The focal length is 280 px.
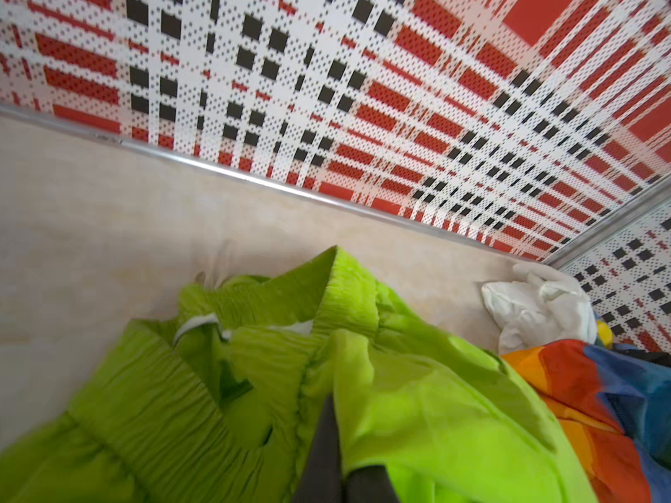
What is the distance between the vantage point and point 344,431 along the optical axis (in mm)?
75

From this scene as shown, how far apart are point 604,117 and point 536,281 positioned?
294mm

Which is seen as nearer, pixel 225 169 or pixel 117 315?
pixel 117 315

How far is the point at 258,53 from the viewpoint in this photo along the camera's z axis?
1.136 feet

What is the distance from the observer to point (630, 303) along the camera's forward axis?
2.103 ft

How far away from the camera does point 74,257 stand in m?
0.263

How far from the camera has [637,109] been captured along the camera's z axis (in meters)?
0.469

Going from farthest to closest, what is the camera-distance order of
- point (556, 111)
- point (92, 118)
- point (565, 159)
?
point (565, 159) → point (556, 111) → point (92, 118)

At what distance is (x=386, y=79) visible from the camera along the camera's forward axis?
39.1cm

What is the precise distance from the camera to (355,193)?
54.7cm

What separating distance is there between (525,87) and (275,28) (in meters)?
0.374

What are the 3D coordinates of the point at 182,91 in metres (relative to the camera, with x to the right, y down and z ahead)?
(-0.198, -0.194, 0.368)

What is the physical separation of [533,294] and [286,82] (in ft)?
1.767

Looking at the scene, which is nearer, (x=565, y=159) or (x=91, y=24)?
(x=91, y=24)

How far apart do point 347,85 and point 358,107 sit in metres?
0.037

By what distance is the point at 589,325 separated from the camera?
428 millimetres

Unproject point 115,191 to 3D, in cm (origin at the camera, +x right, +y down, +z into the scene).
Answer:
(-24.4, -6.2, 31.9)

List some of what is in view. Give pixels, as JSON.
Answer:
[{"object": "gathered waistband", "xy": [179, 409]}]
